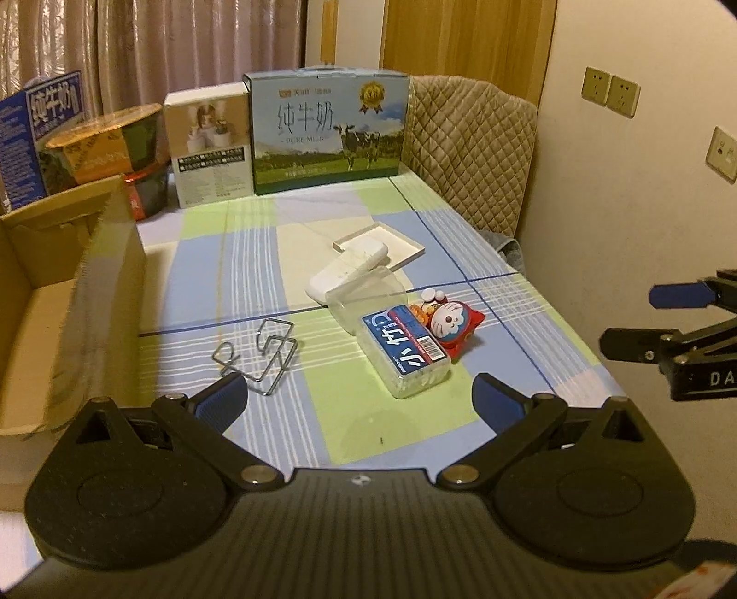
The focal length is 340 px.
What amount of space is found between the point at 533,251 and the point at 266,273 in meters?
0.865

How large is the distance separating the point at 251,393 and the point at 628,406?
27.7 centimetres

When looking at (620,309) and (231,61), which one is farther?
(231,61)

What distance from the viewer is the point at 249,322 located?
1.130 ft

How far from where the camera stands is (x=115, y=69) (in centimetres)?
87.2

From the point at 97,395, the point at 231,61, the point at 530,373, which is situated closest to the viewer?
the point at 97,395

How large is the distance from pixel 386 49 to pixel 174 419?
29.75 inches

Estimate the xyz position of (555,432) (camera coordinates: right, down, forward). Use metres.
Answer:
(0.054, 0.039, 0.077)

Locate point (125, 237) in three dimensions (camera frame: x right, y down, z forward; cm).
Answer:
(-26.0, -5.9, 31.3)

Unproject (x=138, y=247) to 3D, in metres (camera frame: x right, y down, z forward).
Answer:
(-0.284, -0.056, 0.373)

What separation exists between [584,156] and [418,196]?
529 millimetres

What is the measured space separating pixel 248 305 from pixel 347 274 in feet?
0.374

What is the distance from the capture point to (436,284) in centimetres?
41.1

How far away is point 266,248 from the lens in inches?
17.39

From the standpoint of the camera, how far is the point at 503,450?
0.219 ft

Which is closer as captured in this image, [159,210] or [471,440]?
[471,440]

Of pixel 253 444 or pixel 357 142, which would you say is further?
pixel 357 142

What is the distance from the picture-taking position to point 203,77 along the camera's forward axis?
1.096 metres

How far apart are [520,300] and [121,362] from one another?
0.439 meters

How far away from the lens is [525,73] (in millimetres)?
709

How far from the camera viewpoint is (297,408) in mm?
275

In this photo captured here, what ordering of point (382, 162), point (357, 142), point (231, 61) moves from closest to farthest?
point (357, 142)
point (382, 162)
point (231, 61)

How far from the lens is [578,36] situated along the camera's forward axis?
1.863 ft
